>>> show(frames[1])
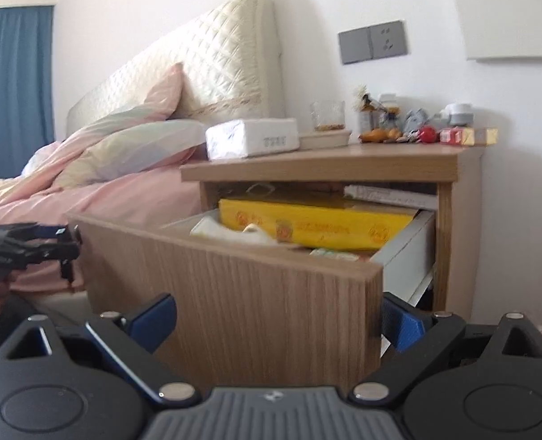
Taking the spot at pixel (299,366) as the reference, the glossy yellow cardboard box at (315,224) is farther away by 272mm.
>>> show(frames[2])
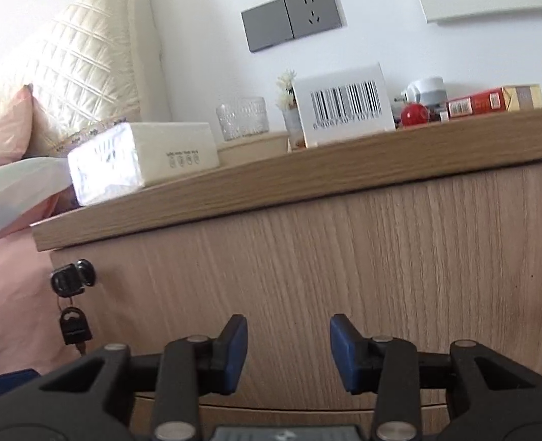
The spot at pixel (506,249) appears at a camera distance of 172mm.
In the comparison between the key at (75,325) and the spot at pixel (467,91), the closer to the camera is the key at (75,325).
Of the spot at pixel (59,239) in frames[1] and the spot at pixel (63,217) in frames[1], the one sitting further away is the spot at pixel (63,217) in frames[1].
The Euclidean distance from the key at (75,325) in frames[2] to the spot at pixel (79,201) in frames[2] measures 116mm.
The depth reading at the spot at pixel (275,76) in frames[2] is 644mm.
